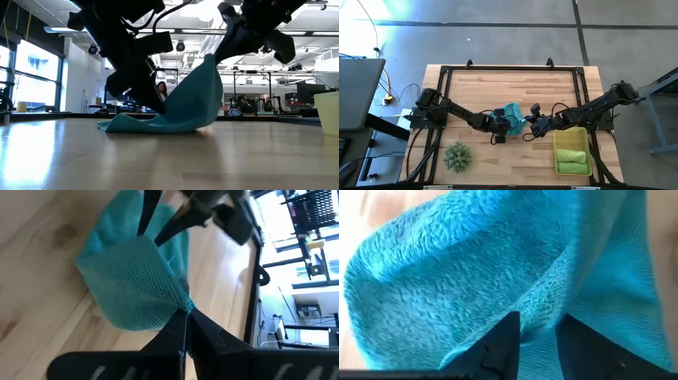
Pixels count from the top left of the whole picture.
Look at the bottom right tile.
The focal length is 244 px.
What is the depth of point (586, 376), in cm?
7.2
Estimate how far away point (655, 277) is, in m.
0.135
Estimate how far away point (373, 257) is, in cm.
14.4
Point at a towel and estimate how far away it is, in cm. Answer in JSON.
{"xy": [542, 318], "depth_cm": 10.6}
